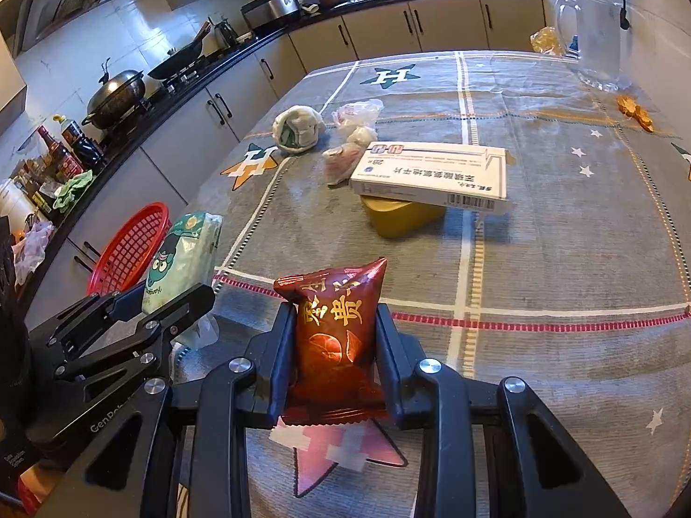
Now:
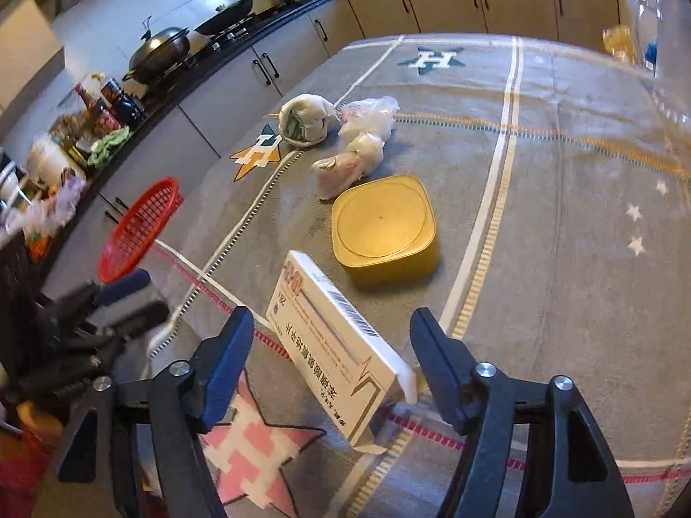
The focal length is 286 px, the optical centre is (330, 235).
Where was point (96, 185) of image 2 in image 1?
[64, 229]
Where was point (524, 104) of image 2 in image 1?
[475, 98]
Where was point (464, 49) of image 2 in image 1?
[415, 65]
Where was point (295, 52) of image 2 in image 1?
[245, 91]
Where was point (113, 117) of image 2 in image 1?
[75, 161]
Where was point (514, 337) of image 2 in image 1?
[521, 240]
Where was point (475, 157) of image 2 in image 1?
[447, 138]
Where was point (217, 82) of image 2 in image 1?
[175, 123]
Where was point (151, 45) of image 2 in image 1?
[108, 88]
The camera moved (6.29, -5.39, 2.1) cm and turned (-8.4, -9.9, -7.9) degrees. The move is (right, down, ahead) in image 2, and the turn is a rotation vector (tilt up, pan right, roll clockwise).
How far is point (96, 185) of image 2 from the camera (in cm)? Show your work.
In image 1: (64, 229)
Lens distortion: too large to triangulate
Depth: about 63.9 cm
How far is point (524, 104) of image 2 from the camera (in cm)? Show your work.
In image 1: (475, 98)
Lens distortion: too large to triangulate
Depth: about 21.7 cm
